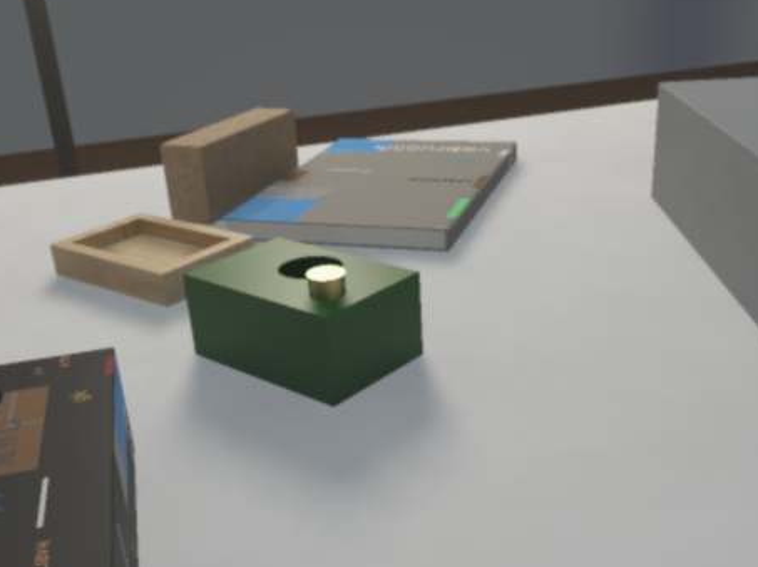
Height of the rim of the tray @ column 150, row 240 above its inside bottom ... 0.4 in
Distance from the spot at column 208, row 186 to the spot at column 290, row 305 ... 9.6 in
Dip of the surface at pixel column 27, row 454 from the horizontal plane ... 0°
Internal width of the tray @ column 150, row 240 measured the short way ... 1.9 in
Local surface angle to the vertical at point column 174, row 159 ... 0°
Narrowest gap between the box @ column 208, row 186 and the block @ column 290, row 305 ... 6.2 in
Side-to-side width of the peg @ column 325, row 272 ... 0.6 in
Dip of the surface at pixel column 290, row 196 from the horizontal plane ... 0°
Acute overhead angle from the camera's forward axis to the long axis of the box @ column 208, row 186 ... 27°
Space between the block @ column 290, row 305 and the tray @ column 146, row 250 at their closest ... 2.2 in
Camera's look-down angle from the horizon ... 22°
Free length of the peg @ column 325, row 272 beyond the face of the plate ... 0.4 in
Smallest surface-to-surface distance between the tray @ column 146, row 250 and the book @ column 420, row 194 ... 1.0 in
